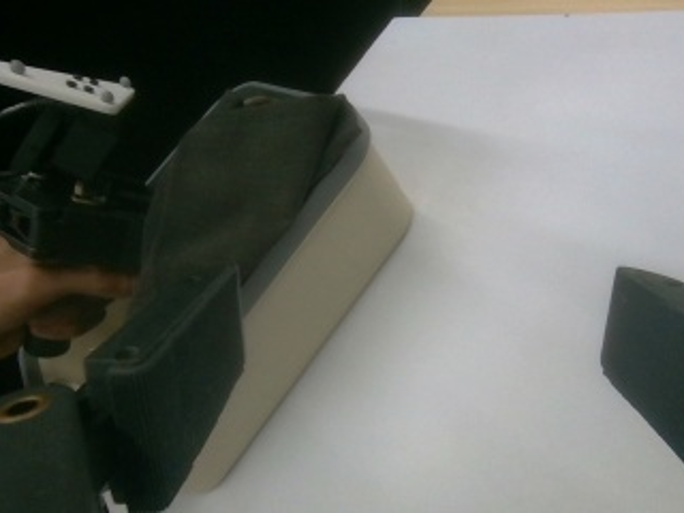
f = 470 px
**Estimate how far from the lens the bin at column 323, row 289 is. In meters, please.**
0.293 meters.

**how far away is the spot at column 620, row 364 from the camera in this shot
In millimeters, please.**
88 millimeters.

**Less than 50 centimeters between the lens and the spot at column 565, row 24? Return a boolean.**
True

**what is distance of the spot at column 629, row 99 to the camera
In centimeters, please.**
28.1 centimeters.

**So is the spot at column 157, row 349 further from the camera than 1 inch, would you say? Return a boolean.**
True

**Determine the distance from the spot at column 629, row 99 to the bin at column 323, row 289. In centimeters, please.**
22.9 centimeters.

